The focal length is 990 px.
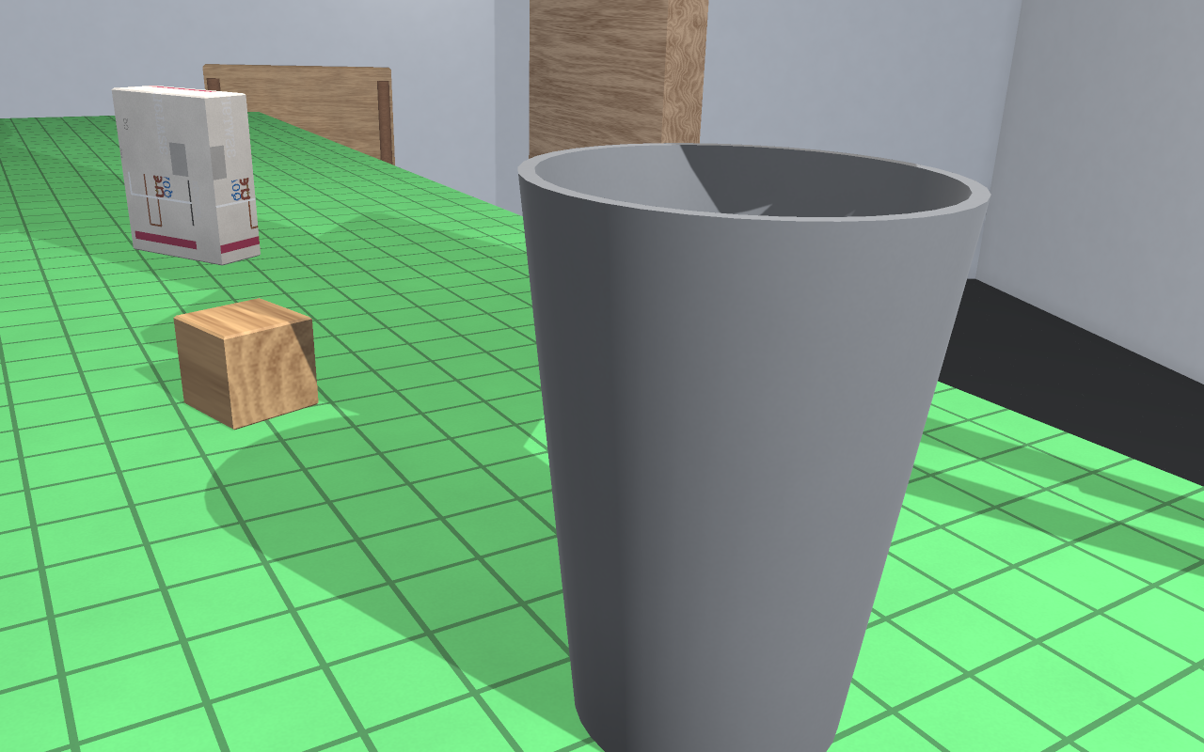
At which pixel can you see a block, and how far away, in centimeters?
(246, 362), 33.6 centimeters

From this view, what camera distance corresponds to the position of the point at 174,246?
1.821 feet

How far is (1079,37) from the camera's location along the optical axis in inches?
133.81

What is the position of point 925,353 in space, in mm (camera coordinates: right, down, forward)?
(52, -4, 160)

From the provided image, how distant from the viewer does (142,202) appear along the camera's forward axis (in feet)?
1.824

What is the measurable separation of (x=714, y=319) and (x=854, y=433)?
0.032m

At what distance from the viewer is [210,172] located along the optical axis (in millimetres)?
526

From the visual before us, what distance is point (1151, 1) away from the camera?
3.078 metres

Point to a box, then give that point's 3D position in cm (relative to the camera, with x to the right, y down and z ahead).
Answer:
[188,172], at (-22.2, -11.0, 53.3)

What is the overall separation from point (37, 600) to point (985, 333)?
11.298ft

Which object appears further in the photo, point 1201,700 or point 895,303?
point 1201,700

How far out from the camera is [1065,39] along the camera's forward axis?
3468 millimetres

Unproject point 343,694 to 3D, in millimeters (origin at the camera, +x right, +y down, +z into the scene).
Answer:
(-56, 69, 213)

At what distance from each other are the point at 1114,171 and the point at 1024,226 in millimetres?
487

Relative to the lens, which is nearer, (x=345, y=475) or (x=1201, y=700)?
(x=1201, y=700)

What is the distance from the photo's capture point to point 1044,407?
2.738m

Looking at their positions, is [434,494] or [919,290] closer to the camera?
[919,290]

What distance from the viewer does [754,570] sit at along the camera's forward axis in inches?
6.55
